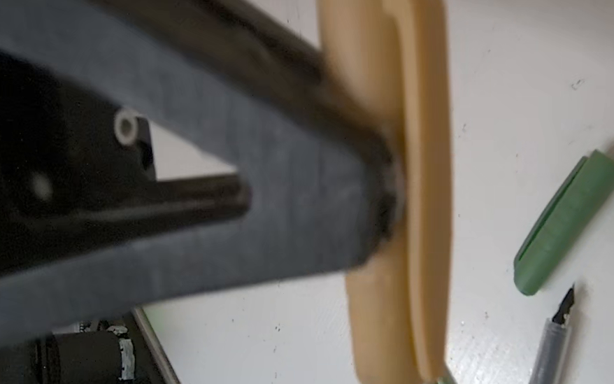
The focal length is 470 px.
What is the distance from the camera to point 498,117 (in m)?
0.204

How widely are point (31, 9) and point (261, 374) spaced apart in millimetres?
300

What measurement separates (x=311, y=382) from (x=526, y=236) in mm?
162

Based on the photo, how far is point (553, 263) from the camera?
16.7cm

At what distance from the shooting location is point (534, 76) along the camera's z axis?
0.193 metres

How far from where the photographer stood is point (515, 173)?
194 mm

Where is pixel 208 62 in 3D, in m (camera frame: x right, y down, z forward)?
(-0.010, -0.013, 0.056)

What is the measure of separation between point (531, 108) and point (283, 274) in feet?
0.555

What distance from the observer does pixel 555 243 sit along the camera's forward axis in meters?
0.165

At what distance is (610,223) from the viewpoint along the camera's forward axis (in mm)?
159

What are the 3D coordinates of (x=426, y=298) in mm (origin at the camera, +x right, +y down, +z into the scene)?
(17, 14, 63)

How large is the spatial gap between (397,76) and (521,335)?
0.539 feet

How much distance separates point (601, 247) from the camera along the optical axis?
16.0 centimetres

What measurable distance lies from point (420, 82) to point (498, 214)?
163mm

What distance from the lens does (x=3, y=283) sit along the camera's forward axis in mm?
71

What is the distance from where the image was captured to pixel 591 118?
17.1 cm

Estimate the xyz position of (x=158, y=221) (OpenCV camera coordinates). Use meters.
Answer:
(-0.019, 0.004, 0.069)

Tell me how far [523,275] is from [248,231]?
148 millimetres
